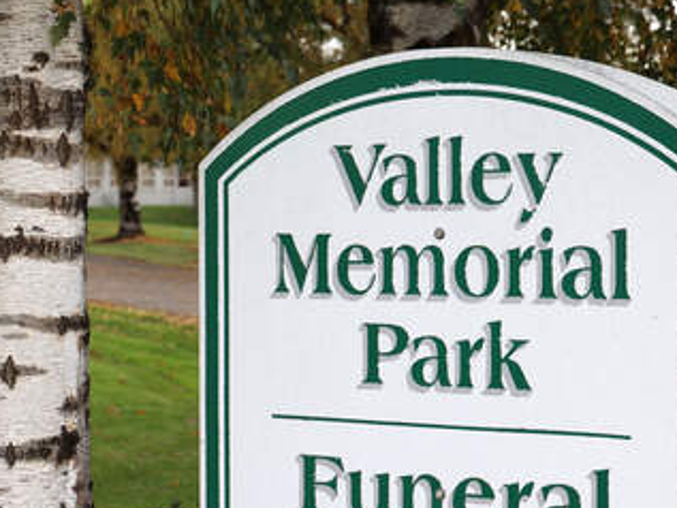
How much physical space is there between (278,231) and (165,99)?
2188 millimetres

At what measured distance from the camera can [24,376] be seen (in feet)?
14.2

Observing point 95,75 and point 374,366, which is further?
point 95,75

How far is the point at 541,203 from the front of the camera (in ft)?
8.43

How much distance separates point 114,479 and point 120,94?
6.02 meters

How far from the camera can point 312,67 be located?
20.7 m

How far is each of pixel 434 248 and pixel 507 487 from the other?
45 cm

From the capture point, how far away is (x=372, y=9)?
6.86 m

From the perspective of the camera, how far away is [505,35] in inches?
431

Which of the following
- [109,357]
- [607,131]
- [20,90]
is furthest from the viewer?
[109,357]

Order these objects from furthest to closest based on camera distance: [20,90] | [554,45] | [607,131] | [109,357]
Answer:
[109,357] > [554,45] > [20,90] > [607,131]

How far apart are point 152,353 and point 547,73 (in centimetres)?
1475

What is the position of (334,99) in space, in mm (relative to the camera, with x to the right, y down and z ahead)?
(-10, -301, 2743)

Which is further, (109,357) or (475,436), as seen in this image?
(109,357)

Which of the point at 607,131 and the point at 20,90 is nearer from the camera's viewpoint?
the point at 607,131

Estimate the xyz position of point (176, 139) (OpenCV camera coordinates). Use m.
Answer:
(-0.60, -0.42, 5.16)

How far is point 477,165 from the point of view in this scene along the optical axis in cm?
261

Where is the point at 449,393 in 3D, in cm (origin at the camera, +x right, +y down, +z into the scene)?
(20, 26, 260)

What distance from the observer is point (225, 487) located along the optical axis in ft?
9.21

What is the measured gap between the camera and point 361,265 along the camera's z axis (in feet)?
8.82

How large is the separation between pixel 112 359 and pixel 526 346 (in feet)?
46.6

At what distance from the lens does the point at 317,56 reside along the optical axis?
78.5ft

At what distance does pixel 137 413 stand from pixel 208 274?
34.4ft
